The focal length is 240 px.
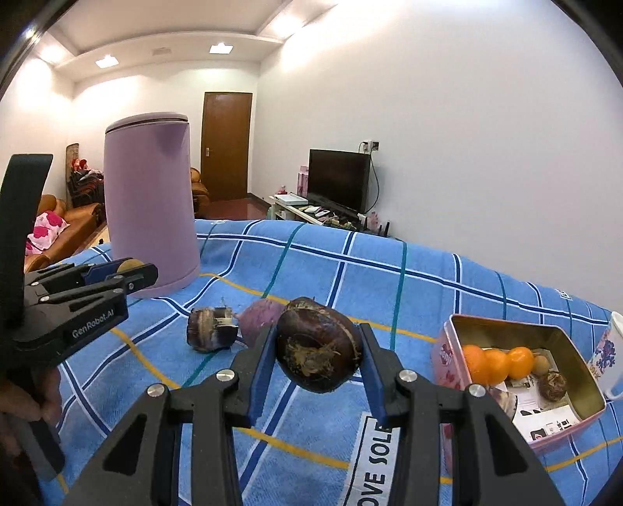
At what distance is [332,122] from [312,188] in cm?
69.1

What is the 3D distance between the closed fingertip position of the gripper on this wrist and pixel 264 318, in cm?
7.1

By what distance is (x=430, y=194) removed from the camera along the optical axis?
1299 millimetres

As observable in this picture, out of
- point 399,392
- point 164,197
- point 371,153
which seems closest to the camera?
point 399,392

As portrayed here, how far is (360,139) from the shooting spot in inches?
67.14

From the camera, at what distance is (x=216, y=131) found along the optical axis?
11.456 ft

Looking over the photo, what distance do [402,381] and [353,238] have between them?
0.885 feet

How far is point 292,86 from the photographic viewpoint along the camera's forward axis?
2.43 m

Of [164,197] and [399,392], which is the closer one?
[399,392]

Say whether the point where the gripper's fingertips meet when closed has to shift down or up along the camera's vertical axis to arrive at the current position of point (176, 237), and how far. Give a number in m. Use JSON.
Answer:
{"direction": "up", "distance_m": 0.075}

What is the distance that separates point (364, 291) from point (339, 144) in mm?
2012

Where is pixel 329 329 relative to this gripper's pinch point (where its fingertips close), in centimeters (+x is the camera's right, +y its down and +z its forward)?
(0.5, -1.1, -3.3)

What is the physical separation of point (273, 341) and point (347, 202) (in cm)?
179.1

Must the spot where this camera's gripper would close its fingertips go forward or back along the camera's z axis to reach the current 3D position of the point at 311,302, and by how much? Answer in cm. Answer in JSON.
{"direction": "back", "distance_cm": 1.8}

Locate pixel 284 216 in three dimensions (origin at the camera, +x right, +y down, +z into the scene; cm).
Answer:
(-28.9, -50.8, 228.9)

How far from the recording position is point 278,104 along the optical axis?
9.206 ft

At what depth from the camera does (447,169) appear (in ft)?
3.79

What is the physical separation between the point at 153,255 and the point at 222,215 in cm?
339.0

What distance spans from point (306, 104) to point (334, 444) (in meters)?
2.89

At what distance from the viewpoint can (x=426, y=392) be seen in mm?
65

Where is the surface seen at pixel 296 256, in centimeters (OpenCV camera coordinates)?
(-2.4, -1.6, 31.6)

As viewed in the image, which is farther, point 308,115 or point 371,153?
point 308,115

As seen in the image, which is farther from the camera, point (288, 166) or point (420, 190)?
point (288, 166)

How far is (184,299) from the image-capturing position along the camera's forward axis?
10.33 inches

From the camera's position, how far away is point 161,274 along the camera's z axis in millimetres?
258

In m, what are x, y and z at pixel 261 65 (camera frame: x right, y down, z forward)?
(-0.975, -3.754, 3.167)

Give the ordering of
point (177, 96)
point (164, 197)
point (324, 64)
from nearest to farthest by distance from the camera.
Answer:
1. point (164, 197)
2. point (324, 64)
3. point (177, 96)
